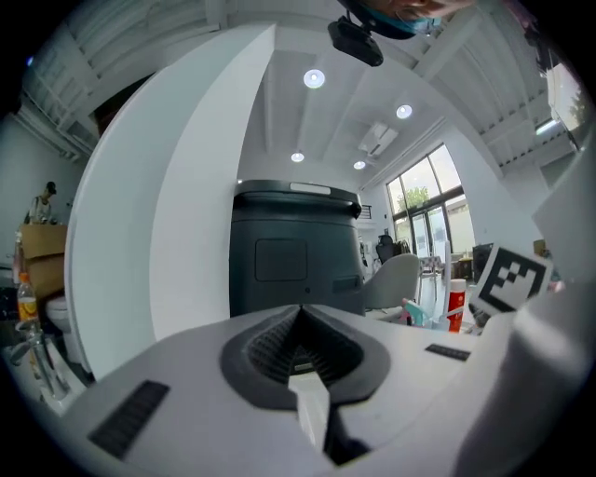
additional distance the point at [365, 152] beyond the point at [204, 254] (m) = 4.917
sensor-to-point at [419, 184] distance (m) = 4.330
the point at [255, 166] distance from lens (m) = 5.573
